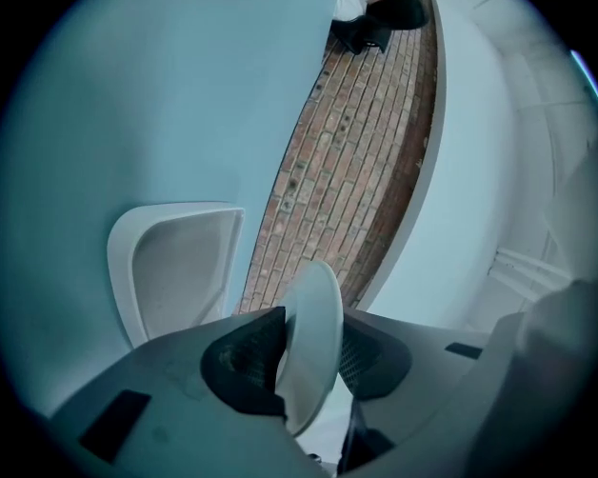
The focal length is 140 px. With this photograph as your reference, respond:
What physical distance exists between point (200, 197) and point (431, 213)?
870mm

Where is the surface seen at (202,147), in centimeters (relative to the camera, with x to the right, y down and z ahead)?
(-10.3, -9.8, 12.0)

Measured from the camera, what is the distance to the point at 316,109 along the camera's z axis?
523mm

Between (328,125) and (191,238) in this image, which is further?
(328,125)

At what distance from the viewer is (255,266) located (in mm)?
729

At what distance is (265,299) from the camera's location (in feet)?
2.604

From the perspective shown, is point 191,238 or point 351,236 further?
point 351,236

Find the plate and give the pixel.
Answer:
(316, 336)

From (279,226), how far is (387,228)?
56.9 centimetres

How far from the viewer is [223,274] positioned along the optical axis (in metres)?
0.284

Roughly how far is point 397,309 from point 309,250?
65.2 cm

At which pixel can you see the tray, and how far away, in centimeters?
(175, 265), 11.5 centimeters

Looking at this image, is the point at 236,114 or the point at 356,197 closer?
the point at 236,114

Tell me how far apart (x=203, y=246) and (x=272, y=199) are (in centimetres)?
51.1

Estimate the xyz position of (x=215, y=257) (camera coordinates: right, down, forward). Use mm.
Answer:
(-138, 31, 219)

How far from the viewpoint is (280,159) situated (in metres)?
0.559

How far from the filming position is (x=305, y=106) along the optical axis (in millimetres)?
516

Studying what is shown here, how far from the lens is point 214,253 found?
210 mm

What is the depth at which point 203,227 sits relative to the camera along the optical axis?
0.497 feet
